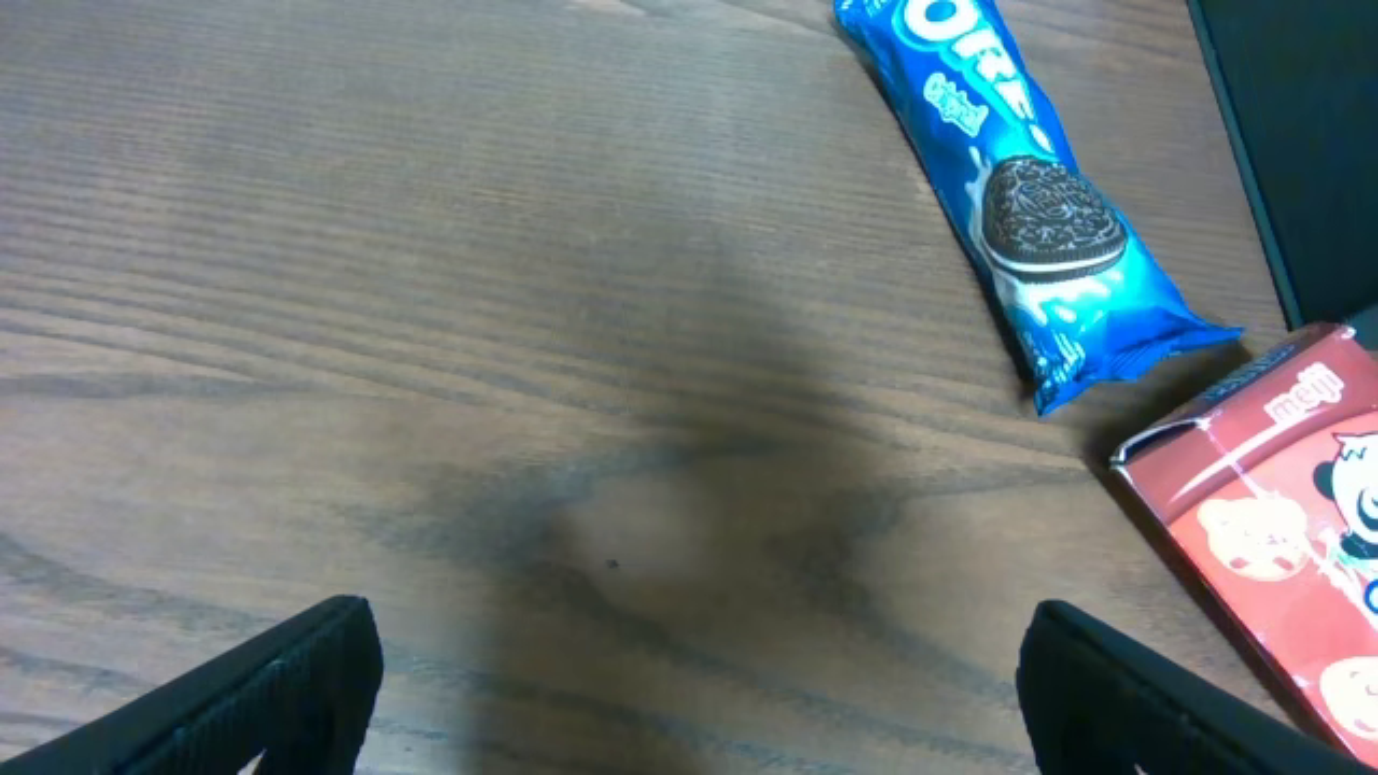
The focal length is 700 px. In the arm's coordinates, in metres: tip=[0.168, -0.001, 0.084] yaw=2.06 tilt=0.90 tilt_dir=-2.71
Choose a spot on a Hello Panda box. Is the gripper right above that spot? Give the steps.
Hello Panda box: pixel (1252, 472)
Where the gripper would land: (665, 675)
Gap right in the image ≈ 0.147 m
Gap up in the image ≈ 0.045 m
Image right, in the arm's axes = (cos(yaw), sin(yaw)) = (cos(2.06), sin(2.06)) = (-0.470, 0.883)
Image up, in the arm's axes = (-sin(yaw), cos(yaw)) = (-0.883, -0.470)
Move = gap right × image right + gap up × image up = 0.147 × (-0.470, 0.883) + 0.045 × (-0.883, -0.470) = (-0.109, 0.109) m
Goal = tip + move = (0.168, -0.001) + (-0.109, 0.109) = (0.059, 0.108) m
Length of the move = √((-0.109)² + 0.109²) = 0.154 m
Lined up (within 0.02 m)? 0.154 ≥ 0.02, so no
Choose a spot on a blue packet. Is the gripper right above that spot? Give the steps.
Blue packet: pixel (1099, 313)
Where the gripper would land: (665, 675)
Gap right in the image ≈ 0.120 m
Gap up in the image ≈ 0.094 m
Image right, in the arm's axes = (cos(yaw), sin(yaw)) = (cos(2.06), sin(2.06)) = (-0.470, 0.883)
Image up, in the arm's axes = (-sin(yaw), cos(yaw)) = (-0.883, -0.470)
Move = gap right × image right + gap up × image up = 0.120 × (-0.470, 0.883) + 0.094 × (-0.883, -0.470) = (-0.139, 0.062) m
Goal = tip + move = (0.168, -0.001) + (-0.139, 0.062) = (0.029, 0.061) m
Length of the move = √((-0.139)² + 0.062²) = 0.152 m
Lined up (within 0.02 m)? 0.152 ≥ 0.02, so no
